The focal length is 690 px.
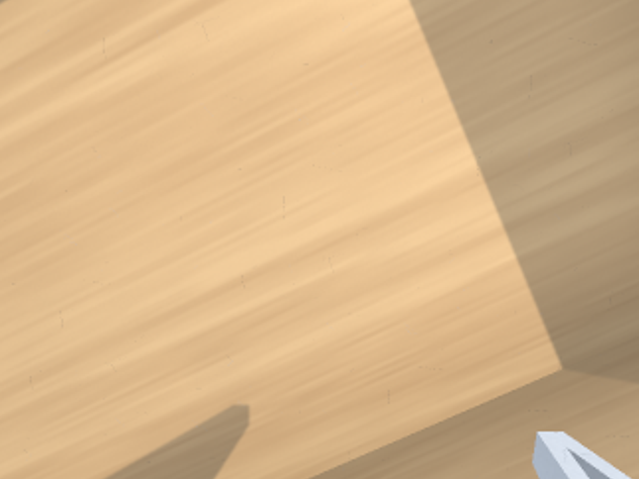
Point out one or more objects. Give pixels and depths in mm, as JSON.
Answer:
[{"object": "bin", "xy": [295, 222], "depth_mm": 182}]

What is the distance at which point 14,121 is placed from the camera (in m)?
0.165

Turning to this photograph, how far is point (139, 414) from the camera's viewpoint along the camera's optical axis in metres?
0.201

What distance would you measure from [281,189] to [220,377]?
6.0 cm

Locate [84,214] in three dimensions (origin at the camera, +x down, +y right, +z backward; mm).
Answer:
(-6, -61, -176)

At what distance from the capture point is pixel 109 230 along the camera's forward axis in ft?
0.584

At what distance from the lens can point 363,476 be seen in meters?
0.207

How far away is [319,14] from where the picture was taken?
161 mm

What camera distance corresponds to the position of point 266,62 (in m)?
0.165

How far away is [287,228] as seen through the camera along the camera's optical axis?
0.182m

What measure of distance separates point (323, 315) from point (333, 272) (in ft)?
0.045

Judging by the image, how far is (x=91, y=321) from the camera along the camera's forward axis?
188 mm

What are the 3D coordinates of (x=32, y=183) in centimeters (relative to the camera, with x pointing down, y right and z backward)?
(-1.4, -7.3, -17.1)
